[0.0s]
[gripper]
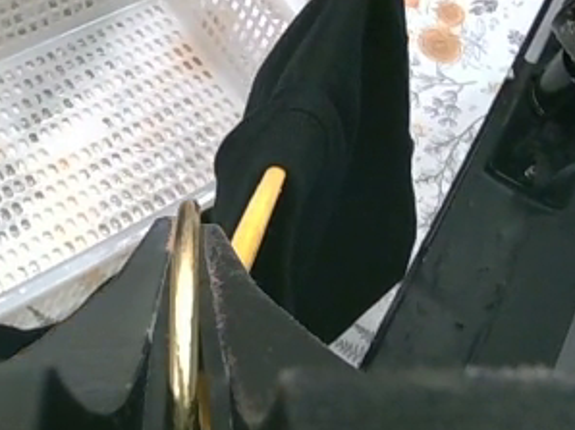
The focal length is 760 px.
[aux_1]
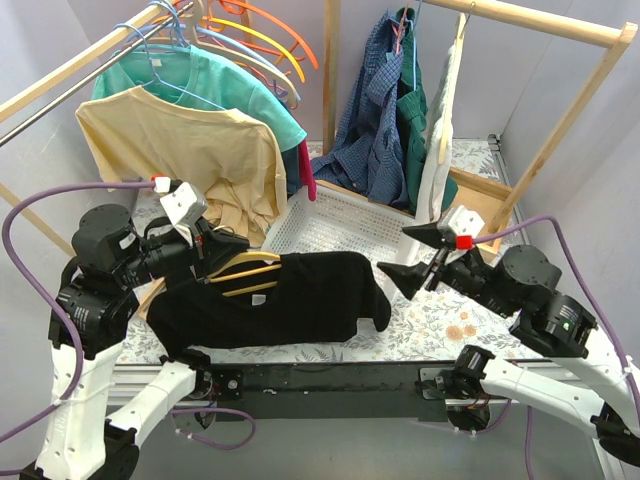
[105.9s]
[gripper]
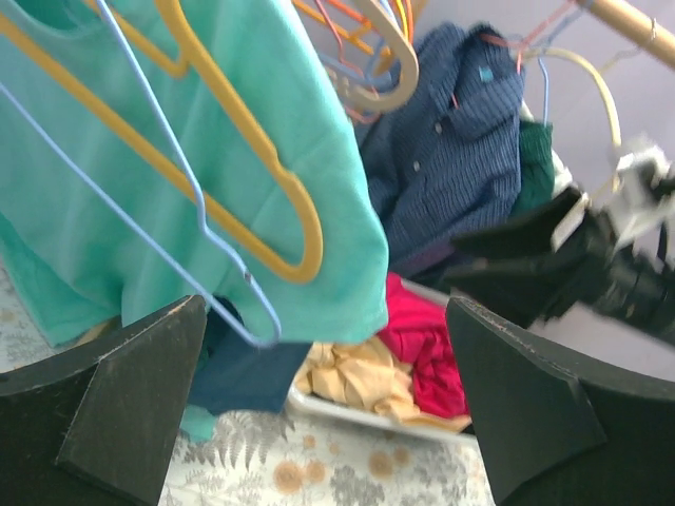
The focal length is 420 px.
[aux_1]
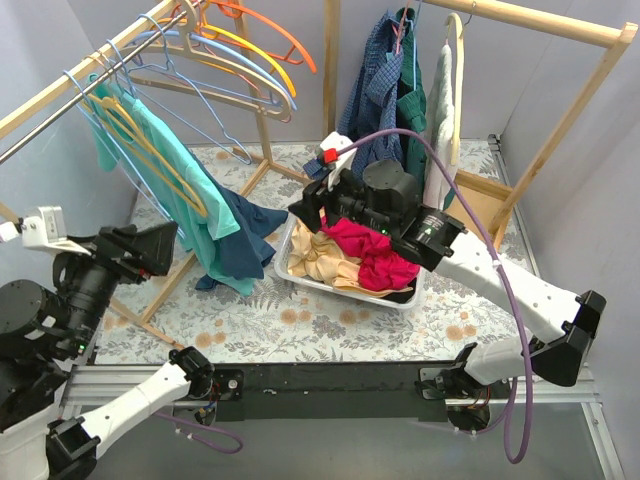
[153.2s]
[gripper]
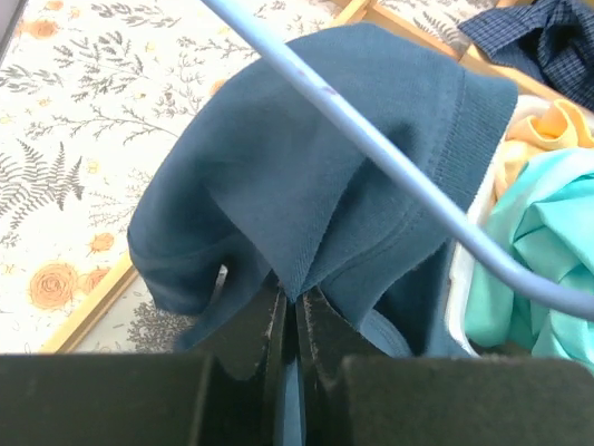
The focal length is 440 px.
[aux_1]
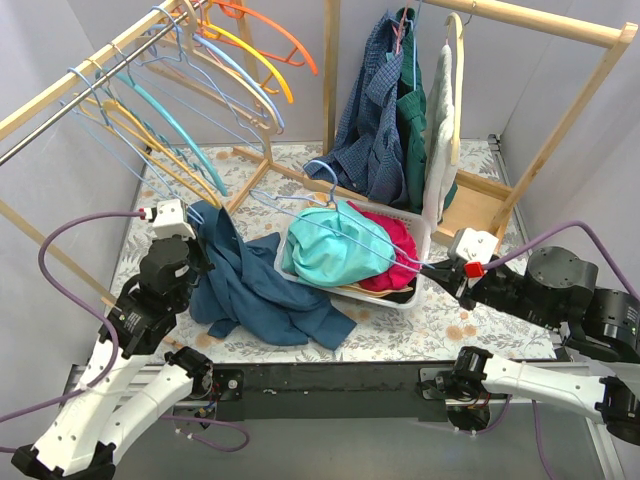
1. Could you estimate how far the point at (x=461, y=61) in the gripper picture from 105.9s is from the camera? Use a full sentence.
The depth of the point at (x=461, y=61) in the gripper picture from 105.9s is 66.9 cm.
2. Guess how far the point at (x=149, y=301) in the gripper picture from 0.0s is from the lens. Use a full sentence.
In camera coordinates, the point at (x=149, y=301) in the gripper picture from 0.0s has a depth of 9.8 cm.
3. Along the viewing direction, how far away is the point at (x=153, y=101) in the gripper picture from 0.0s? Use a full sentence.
The point at (x=153, y=101) in the gripper picture from 0.0s lies at roughly 60.7 cm from the camera.
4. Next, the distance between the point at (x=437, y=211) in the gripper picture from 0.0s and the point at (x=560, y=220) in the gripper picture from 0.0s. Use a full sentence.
The distance from the point at (x=437, y=211) in the gripper picture from 0.0s to the point at (x=560, y=220) in the gripper picture from 0.0s is 10.3 cm.
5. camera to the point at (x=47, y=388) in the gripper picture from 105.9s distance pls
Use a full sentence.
The point at (x=47, y=388) in the gripper picture from 105.9s is at a depth of 6.9 cm.
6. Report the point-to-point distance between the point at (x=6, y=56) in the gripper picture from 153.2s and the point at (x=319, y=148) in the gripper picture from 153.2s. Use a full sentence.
The real-world distance between the point at (x=6, y=56) in the gripper picture from 153.2s and the point at (x=319, y=148) in the gripper picture from 153.2s is approximately 51.1 cm.
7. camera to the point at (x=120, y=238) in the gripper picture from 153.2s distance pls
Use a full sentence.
The photo places the point at (x=120, y=238) in the gripper picture from 153.2s at a depth of 41.3 cm.
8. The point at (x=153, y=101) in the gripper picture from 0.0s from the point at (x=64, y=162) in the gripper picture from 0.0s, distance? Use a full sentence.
Measured in 3D, the distance from the point at (x=153, y=101) in the gripper picture from 0.0s to the point at (x=64, y=162) in the gripper picture from 0.0s is 9.0 cm.
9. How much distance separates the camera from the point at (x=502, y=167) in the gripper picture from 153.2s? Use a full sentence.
Along the camera's viewing axis, the point at (x=502, y=167) in the gripper picture from 153.2s is 36.4 cm out.
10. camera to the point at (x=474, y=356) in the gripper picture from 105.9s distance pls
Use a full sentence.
The camera is separated from the point at (x=474, y=356) in the gripper picture from 105.9s by 12.4 cm.
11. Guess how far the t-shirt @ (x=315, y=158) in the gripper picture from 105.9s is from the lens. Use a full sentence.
The t-shirt @ (x=315, y=158) in the gripper picture from 105.9s lies at roughly 23.4 cm from the camera.
